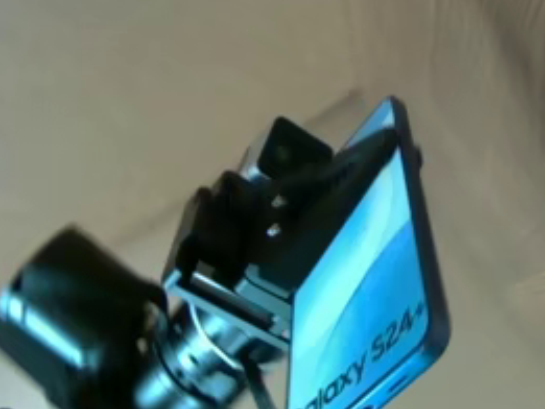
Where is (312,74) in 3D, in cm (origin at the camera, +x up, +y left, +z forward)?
(17.6, -5.6, 91.5)

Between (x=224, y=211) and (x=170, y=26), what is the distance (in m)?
0.394

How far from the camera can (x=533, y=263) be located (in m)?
0.669

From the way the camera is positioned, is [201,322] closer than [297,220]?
No

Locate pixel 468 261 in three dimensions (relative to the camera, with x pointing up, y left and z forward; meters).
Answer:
(-0.088, -0.303, 1.019)

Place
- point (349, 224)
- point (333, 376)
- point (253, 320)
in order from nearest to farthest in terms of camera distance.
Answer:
point (333, 376) < point (349, 224) < point (253, 320)

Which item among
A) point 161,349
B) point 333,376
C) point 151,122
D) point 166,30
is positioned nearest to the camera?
point 333,376

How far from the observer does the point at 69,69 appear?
2.076 feet

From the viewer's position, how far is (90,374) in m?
0.337

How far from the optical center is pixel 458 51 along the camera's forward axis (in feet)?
1.665

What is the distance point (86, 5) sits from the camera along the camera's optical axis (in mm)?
569

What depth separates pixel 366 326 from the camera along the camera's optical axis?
213 mm

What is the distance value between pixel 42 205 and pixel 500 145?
0.543 m

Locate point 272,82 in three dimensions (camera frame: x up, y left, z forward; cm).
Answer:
(15.7, -0.2, 87.9)

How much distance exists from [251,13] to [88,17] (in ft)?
0.606

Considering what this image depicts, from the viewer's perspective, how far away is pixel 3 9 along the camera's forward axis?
1.726 ft

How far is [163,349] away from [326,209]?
0.112m

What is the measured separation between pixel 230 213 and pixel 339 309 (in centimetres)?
8.5

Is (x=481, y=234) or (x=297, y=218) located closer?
(x=297, y=218)

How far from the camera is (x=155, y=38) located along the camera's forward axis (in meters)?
0.658

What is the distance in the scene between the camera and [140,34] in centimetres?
64.3

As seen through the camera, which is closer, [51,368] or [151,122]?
[51,368]

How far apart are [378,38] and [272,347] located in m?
0.493
